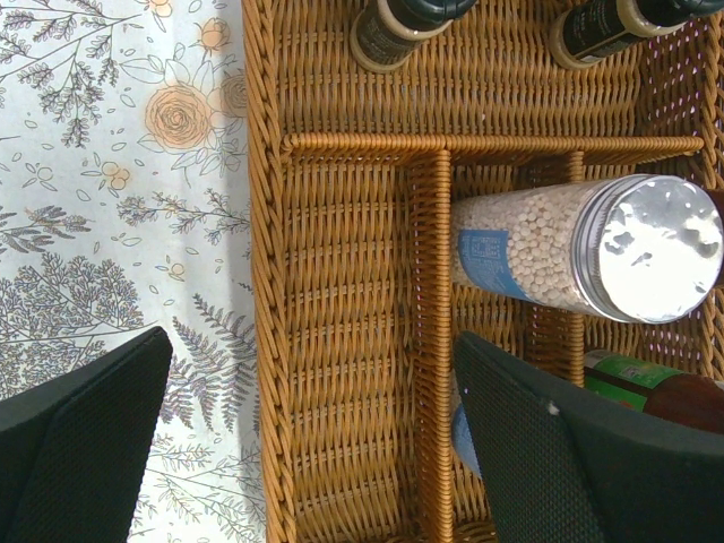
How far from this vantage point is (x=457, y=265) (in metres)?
0.298

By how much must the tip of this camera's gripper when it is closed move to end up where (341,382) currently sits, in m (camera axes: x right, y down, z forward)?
(0.001, 0.053, 0.170)

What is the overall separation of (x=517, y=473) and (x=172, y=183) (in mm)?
256

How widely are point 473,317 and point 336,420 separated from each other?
117 mm

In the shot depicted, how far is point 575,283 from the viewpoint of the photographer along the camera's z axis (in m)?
0.198

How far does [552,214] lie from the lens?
0.699 ft

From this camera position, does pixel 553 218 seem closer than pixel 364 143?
Yes

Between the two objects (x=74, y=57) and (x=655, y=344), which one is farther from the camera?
(x=655, y=344)

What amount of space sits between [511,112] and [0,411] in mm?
333

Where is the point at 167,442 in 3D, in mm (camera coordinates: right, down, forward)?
(-124, 110, 299)

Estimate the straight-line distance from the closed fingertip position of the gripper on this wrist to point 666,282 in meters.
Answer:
0.139

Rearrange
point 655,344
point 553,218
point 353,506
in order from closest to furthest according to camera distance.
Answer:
point 553,218, point 353,506, point 655,344

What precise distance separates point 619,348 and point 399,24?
0.281 meters

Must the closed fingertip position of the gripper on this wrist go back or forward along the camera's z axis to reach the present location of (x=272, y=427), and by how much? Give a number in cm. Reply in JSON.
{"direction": "forward", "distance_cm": 10.4}

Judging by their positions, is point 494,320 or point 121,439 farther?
point 494,320

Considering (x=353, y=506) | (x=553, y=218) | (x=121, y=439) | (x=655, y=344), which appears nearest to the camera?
(x=121, y=439)

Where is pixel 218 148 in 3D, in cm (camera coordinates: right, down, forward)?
(-8.9, -7.6, 29.7)

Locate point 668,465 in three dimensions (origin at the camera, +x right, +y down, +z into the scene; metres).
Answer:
(0.038, 0.024, 0.064)

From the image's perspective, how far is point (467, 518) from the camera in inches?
13.70

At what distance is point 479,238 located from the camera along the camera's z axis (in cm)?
26.4

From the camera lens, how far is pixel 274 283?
9.89 inches

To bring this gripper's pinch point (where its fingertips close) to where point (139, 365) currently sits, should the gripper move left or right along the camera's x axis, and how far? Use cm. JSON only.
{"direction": "left", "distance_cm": 4.0}

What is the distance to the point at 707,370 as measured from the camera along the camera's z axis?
0.327 meters

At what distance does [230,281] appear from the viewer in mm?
303

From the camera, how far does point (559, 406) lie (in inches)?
3.62

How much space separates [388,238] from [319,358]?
90 mm

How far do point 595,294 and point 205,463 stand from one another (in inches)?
9.83
